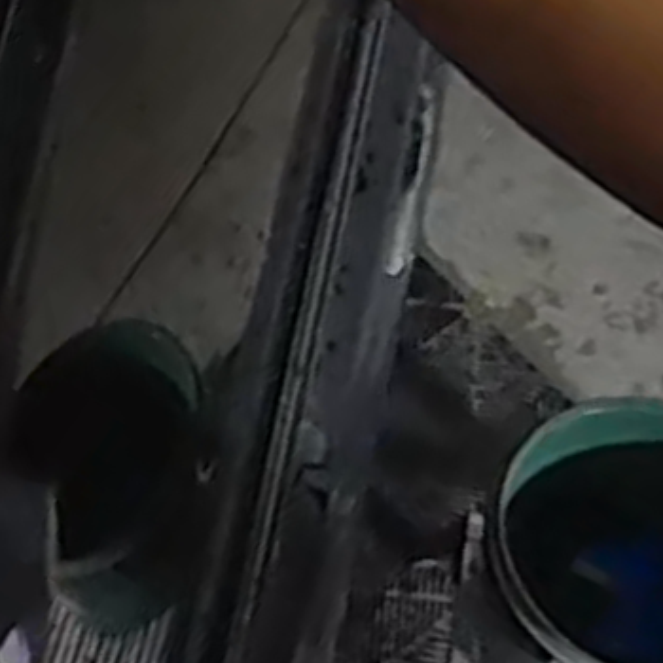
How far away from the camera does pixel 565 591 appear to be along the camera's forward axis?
1510 mm

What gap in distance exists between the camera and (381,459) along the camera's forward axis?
2198 millimetres

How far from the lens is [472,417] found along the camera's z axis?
7.395 ft

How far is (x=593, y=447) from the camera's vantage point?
4.670 feet

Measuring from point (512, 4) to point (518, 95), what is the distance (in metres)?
0.04

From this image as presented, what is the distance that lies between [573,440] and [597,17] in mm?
1070

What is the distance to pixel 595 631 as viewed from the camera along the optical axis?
4.984ft

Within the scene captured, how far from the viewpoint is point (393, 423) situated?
2194 mm

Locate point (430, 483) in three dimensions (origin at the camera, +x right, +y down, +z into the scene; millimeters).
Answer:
(163, 253, 2226)

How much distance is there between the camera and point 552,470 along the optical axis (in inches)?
56.82

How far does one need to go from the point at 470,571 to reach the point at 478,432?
63.2 centimetres

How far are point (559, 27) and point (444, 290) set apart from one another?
1.99 meters

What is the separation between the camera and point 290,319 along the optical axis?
2.758 feet

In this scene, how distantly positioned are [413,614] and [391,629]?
4.3 centimetres

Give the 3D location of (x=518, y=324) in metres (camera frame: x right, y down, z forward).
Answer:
(0.330, -0.014, 2.379)

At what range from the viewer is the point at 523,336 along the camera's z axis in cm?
238.1

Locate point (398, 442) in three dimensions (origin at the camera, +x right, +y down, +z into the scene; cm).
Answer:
(10.9, 18.2, 220.5)
